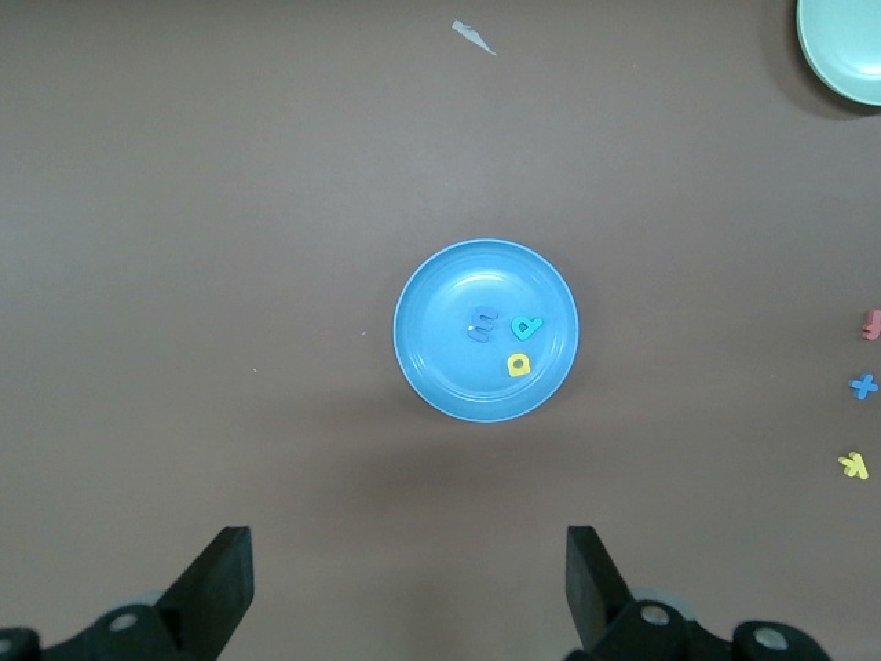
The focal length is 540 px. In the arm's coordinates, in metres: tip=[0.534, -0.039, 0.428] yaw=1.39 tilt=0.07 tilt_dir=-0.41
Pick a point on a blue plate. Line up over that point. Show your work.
Blue plate: at (485, 316)
Spot straight below the gripper: (441, 331)
Error right in the image ≈ 0.048 m
Error up in the image ≈ 0.015 m
Image right, in the arm's axes = (cos(yaw), sin(yaw)) = (cos(1.39), sin(1.39)) = (0.180, 0.984)
Image up, in the arm's axes = (-sin(yaw), cos(yaw)) = (-0.984, 0.180)
Move = error right × image right + error up × image up = 0.048 × (0.180, 0.984) + 0.015 × (-0.984, 0.180) = (-0.006, 0.050) m
Goal = tip + move = (0.534, -0.039) + (-0.006, 0.050) = (0.528, 0.011) m
Length of the move = √((-0.006)² + 0.050²) = 0.050 m
Lined up before the move (within 0.02 m)? 0.050 ≥ 0.02, so no
